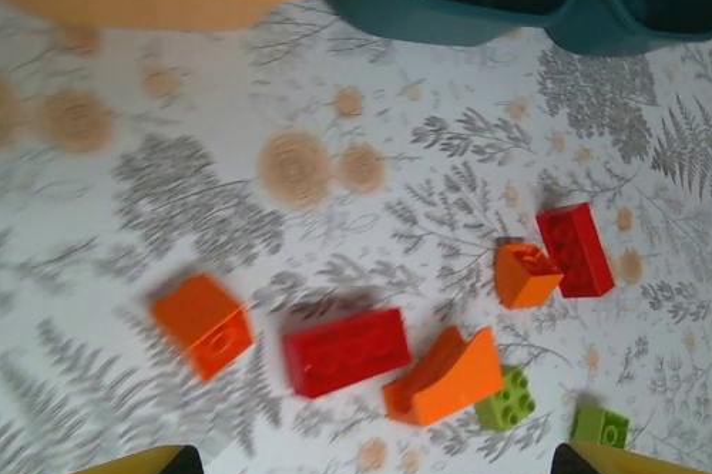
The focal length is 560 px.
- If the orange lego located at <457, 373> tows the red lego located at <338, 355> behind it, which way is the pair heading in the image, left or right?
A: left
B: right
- B
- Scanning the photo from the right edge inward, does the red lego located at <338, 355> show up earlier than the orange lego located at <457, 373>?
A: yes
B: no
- B
